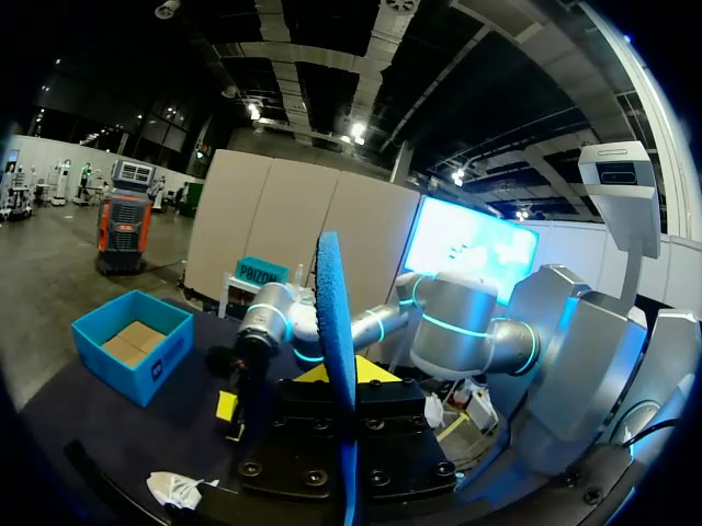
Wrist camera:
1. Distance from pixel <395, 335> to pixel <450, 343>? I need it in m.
The estimated distance from pixel <395, 335> to pixel <450, 343> is 2.10 m.
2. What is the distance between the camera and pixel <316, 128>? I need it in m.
The distance between the lens and pixel <316, 128> is 6.45 m.
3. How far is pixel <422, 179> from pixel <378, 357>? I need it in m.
The 3D distance between pixel <422, 179> and pixel <378, 357> comes to 6.78 m.
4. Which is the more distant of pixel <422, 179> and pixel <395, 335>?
From the camera's viewpoint, the farther of pixel <422, 179> and pixel <395, 335> is pixel <422, 179>.
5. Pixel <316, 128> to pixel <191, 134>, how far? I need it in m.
The distance from pixel <316, 128> to pixel <191, 134> is 4.25 m.
